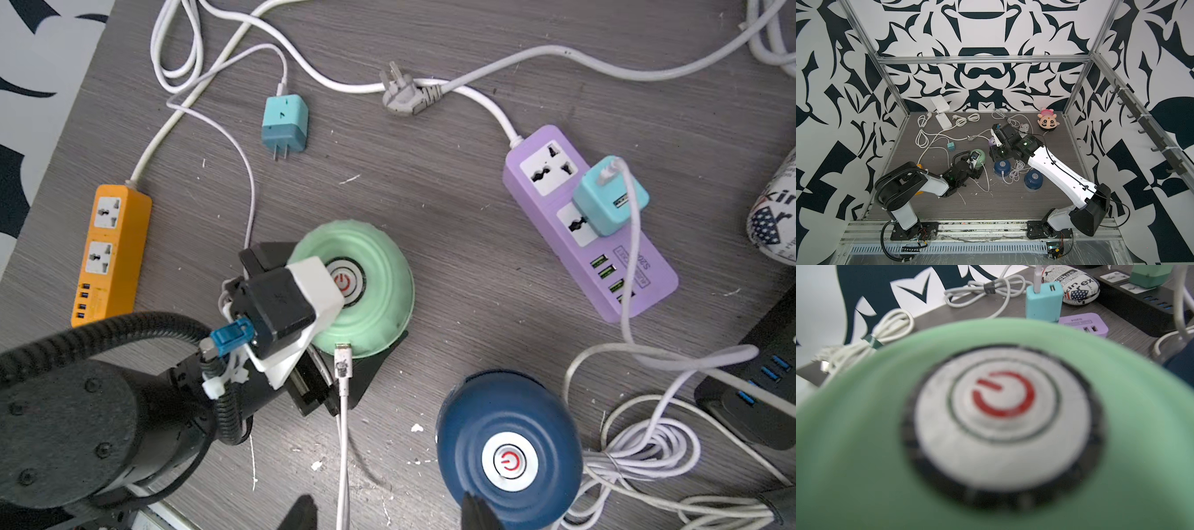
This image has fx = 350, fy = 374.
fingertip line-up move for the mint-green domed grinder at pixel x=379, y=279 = left 1.2 centimeters, up 0.9 centimeters
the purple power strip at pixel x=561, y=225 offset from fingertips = right 13.0 centimeters, up 2.3 centimeters, forward 21.5 centimeters
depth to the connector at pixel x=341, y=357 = 21.7 centimeters
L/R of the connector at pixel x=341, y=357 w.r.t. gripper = left
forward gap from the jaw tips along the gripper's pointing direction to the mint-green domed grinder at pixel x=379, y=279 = 13.8 centimeters
